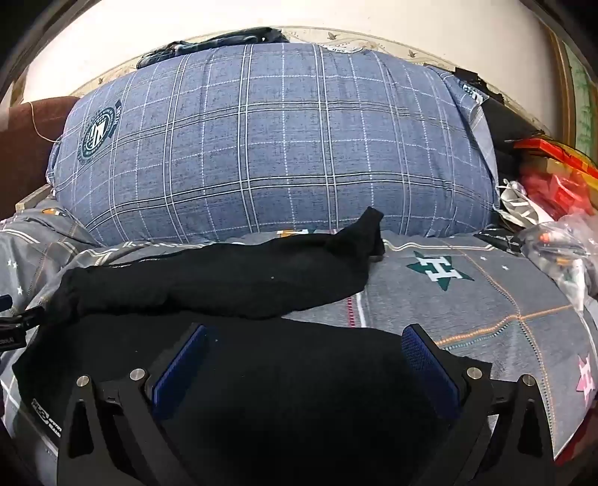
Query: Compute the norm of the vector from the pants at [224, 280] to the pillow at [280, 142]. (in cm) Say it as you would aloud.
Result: twenty-nine centimetres
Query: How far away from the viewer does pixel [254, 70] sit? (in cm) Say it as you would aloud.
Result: thirty-five centimetres
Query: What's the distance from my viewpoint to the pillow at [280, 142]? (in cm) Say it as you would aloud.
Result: thirty-nine centimetres
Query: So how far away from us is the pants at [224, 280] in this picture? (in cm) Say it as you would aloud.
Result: twenty-three centimetres
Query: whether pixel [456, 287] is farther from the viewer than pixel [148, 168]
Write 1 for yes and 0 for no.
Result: 0
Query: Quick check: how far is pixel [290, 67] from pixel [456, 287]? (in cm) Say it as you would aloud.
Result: fifty-one centimetres
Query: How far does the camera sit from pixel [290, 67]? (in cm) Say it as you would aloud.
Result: thirty-six centimetres
